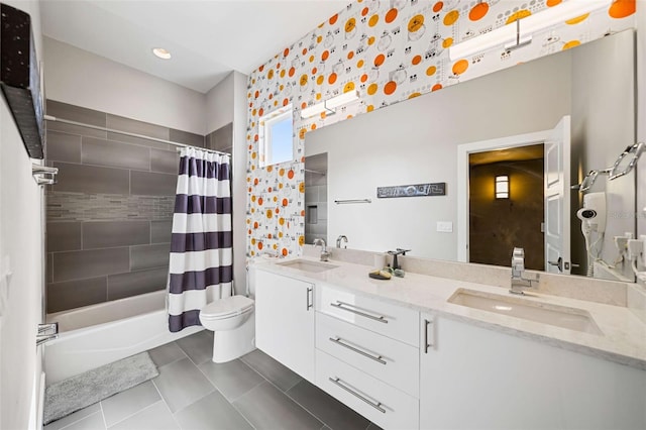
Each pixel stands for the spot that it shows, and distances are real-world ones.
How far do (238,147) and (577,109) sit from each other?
2.68 m

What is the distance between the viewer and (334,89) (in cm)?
202

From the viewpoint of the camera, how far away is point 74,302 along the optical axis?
7.59 feet

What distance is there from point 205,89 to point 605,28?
3470 millimetres

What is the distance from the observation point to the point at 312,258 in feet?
6.95

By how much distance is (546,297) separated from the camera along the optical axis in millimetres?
1145

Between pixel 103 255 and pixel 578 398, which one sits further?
pixel 103 255

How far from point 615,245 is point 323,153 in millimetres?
1729

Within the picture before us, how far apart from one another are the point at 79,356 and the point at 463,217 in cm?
288

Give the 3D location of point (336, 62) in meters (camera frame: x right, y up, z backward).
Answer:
(0.11, 1.22, -2.00)

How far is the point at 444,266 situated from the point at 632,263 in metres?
0.71

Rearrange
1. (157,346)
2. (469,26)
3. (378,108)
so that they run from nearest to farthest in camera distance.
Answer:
(469,26) < (378,108) < (157,346)

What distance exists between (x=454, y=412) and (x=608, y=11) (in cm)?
180

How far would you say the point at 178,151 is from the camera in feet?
8.84

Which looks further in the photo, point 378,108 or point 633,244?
point 378,108

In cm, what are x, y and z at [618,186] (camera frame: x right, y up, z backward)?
(123, 12, -104)

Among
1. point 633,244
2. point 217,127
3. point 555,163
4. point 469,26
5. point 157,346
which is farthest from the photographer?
point 217,127

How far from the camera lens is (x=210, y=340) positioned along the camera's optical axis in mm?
2402

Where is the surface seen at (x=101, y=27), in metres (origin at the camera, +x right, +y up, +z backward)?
(-1.86, 1.57, -2.10)

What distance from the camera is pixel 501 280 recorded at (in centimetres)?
131

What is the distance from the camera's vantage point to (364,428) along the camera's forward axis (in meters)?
1.44

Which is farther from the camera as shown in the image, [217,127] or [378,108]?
[217,127]

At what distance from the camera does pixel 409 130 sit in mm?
1634
